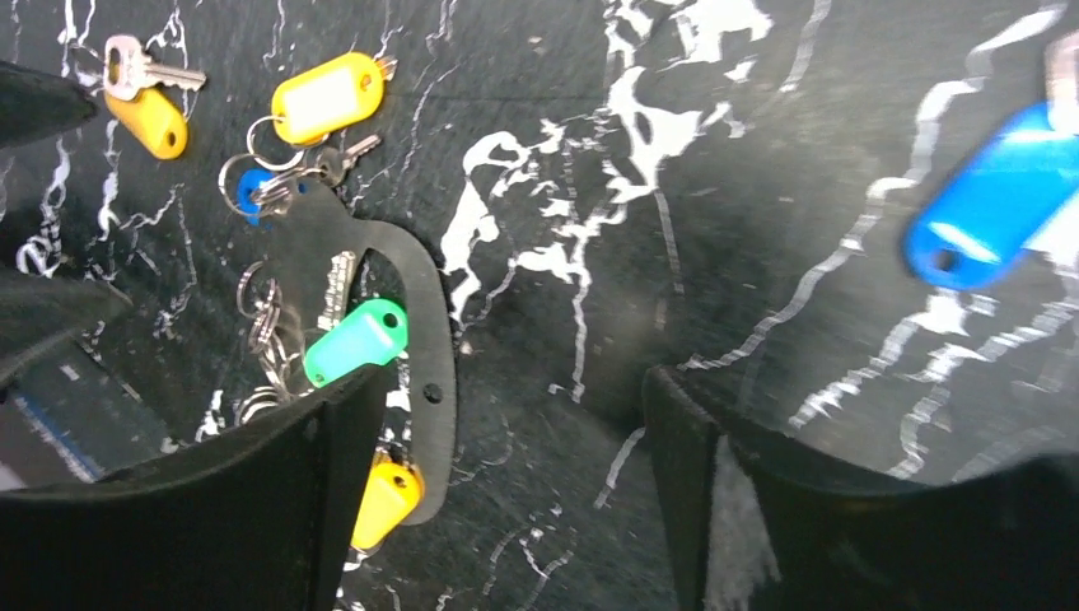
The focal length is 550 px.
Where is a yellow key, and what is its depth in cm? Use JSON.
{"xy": [148, 115], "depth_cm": 22.6}
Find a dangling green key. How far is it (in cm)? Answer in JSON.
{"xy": [365, 340], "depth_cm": 20.4}
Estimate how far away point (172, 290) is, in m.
0.249
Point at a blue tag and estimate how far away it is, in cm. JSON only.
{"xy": [1005, 194], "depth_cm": 12.8}
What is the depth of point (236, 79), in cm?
21.0
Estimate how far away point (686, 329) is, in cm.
16.7
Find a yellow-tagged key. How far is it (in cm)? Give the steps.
Pixel: (327, 98)
Edges: (320, 65), (348, 124)
Size in pixels = √((348 − 320)² + (124 − 65)²) = 65 px
Physical size ≈ 2.3 cm
Depth = focal length × physical size ÷ size in pixels = 550 × 2.3 ÷ 65 = 19.5 cm
